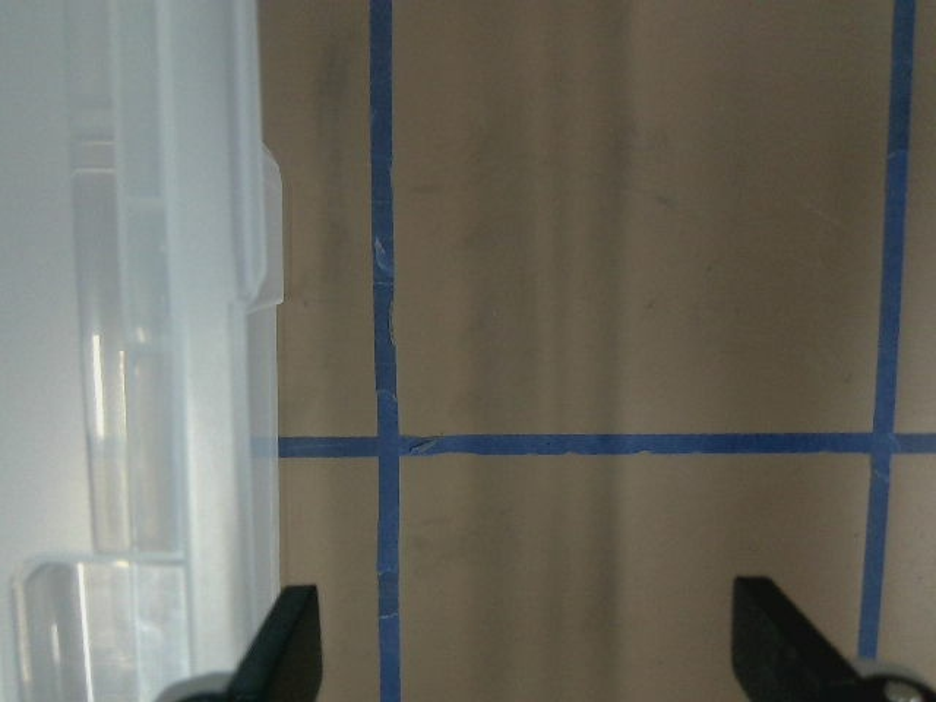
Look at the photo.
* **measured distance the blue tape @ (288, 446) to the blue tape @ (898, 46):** 336 mm.
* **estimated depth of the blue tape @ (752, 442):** 325 mm.
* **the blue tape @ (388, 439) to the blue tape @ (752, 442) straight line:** 174 mm.
